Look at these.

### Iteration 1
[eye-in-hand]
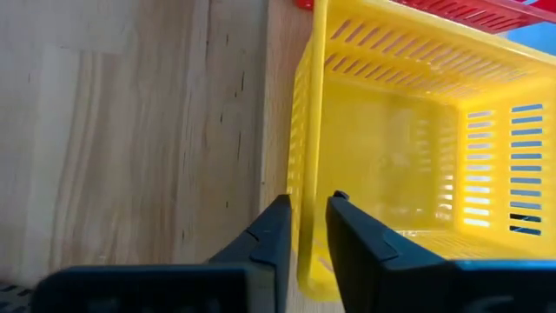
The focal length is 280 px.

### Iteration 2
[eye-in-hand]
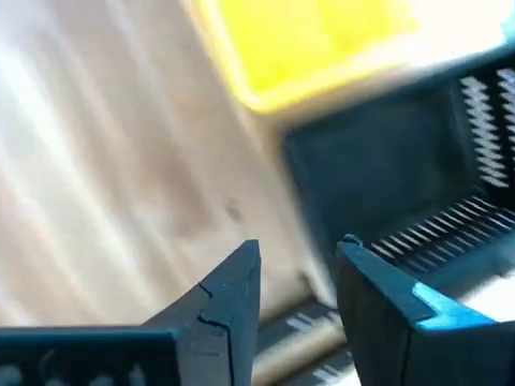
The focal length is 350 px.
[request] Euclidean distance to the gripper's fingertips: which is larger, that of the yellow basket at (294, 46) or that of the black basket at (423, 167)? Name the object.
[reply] The black basket
